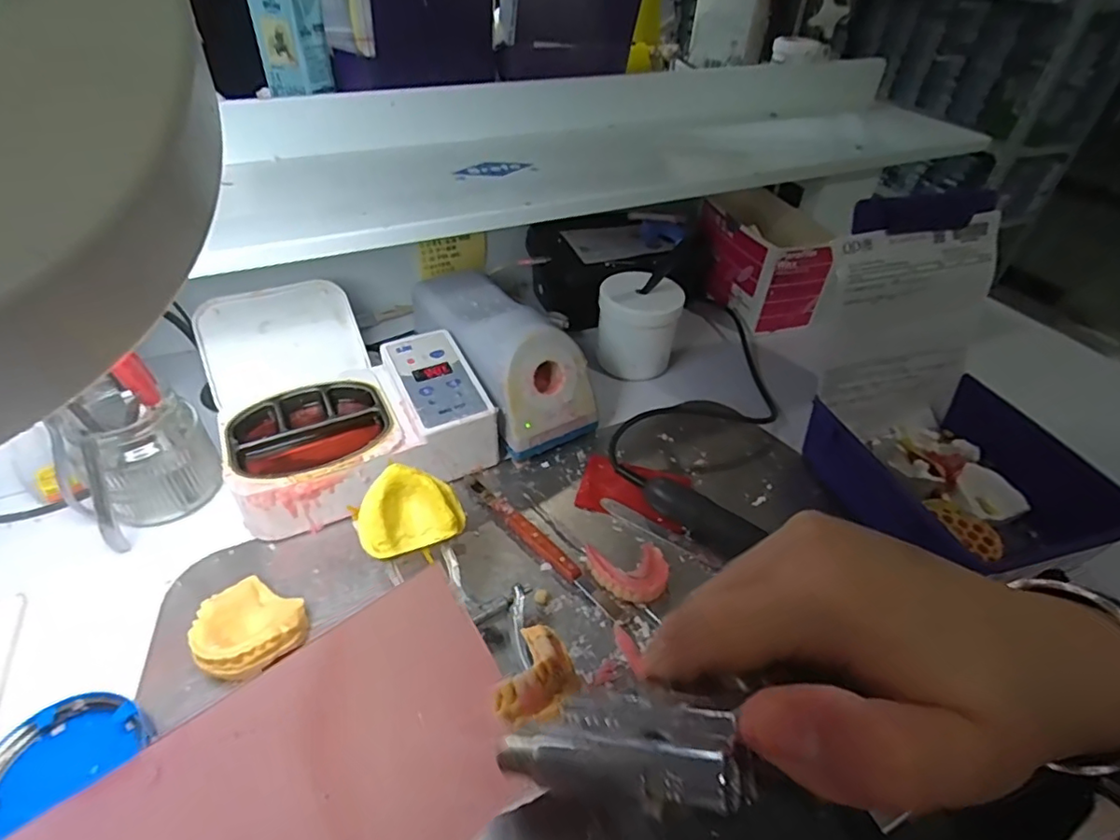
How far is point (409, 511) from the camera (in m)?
0.342
